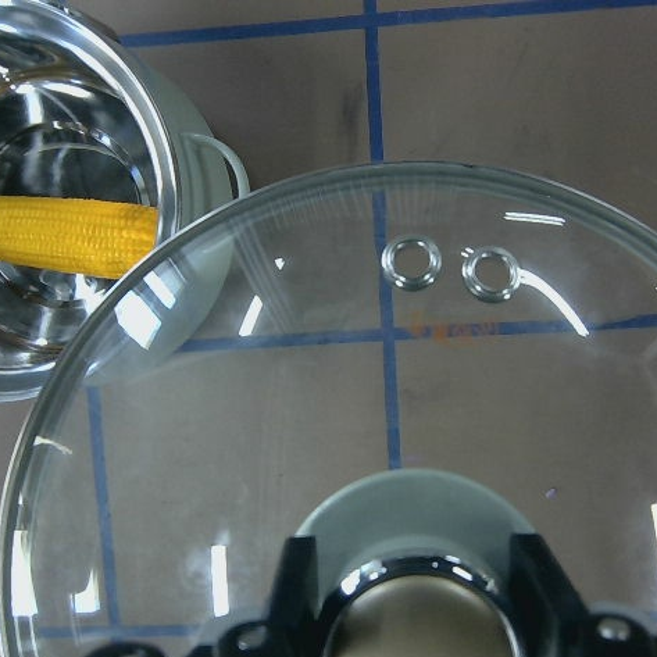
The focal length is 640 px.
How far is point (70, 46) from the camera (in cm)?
37.4
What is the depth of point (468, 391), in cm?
48.0
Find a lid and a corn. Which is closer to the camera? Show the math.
Lid: pixel (479, 378), depth ≈ 48.0 cm
Corn: pixel (90, 236), depth ≈ 41.6 cm
Depths: 41.6 < 48.0
Closer to the camera: corn
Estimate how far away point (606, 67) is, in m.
0.475
